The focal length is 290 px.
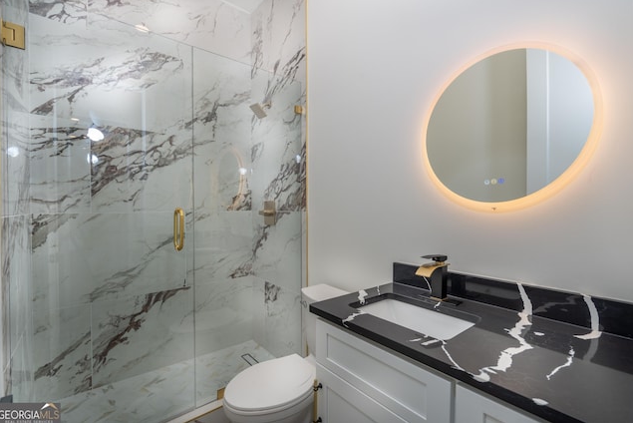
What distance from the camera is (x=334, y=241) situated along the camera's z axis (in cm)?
180

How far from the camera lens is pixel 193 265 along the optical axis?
7.33 ft

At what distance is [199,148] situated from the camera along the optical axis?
225 centimetres

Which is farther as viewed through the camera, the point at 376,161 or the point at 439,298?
the point at 376,161

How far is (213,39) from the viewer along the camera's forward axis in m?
2.41

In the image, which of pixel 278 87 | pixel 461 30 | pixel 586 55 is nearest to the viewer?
pixel 586 55

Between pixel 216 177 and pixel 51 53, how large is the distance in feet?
3.81

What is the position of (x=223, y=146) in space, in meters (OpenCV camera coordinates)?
(-0.75, -0.52, 2.36)

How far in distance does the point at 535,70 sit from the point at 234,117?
202 centimetres

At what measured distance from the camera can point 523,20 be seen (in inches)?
40.5

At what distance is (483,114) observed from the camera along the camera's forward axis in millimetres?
1153

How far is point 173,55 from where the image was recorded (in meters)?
2.14

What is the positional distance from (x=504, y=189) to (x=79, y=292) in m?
2.33

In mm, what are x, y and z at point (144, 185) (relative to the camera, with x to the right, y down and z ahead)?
(-1184, -181, 2016)

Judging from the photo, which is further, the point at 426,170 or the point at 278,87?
the point at 278,87

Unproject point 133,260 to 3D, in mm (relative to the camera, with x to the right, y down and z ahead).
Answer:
(-1241, 334, 1987)

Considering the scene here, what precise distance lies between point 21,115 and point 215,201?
45.7 inches

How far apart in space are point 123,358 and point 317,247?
148 centimetres

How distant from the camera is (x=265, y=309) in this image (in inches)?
94.7

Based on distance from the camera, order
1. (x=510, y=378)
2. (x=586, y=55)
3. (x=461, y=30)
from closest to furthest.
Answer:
(x=510, y=378) < (x=586, y=55) < (x=461, y=30)

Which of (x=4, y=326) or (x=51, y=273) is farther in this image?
(x=51, y=273)

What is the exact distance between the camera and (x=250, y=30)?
260cm

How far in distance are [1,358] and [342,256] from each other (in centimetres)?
155
